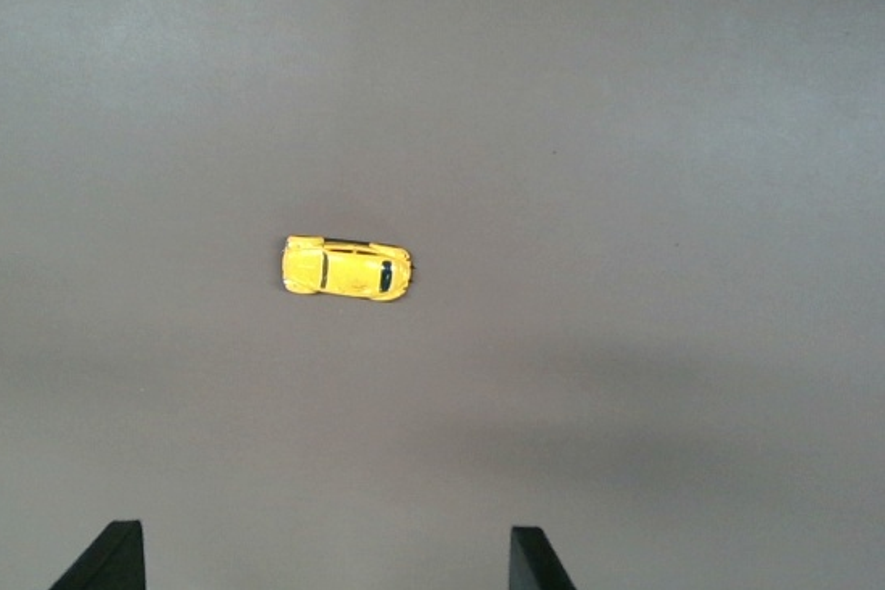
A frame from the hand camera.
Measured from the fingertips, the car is 34.6 cm away.
